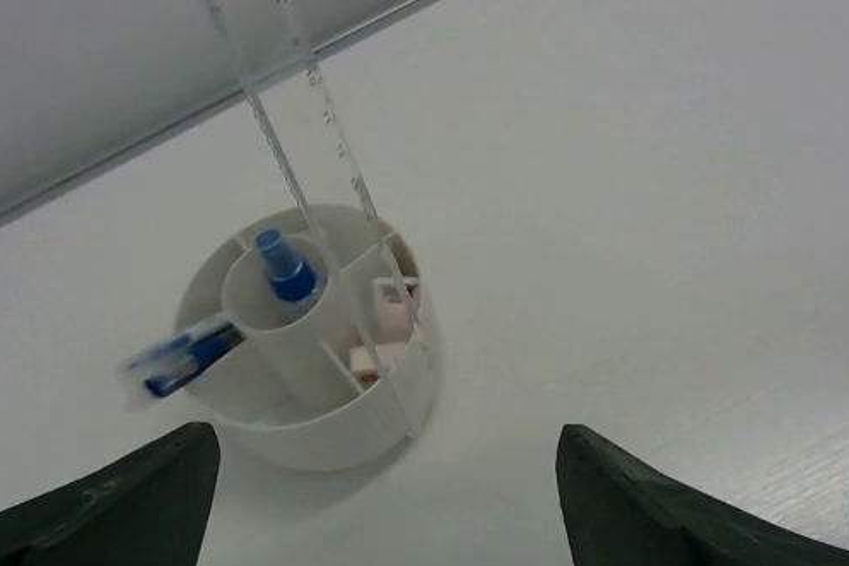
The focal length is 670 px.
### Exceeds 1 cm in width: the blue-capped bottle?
Yep

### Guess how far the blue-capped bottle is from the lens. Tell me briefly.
32.6 cm.

